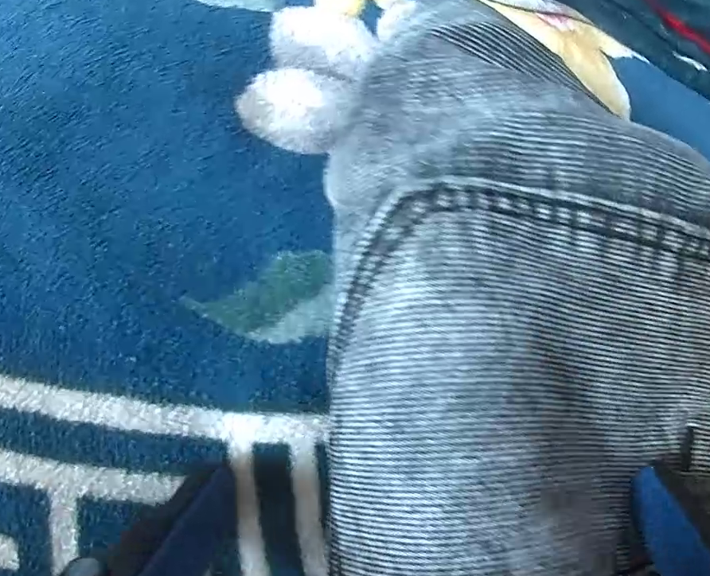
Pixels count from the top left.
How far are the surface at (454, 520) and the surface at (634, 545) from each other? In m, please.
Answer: 0.042
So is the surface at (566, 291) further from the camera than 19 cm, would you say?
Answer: no
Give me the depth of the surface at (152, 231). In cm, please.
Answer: 11.9
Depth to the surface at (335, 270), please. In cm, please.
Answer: 12.9
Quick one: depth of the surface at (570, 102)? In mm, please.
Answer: 105
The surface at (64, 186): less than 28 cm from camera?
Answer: yes
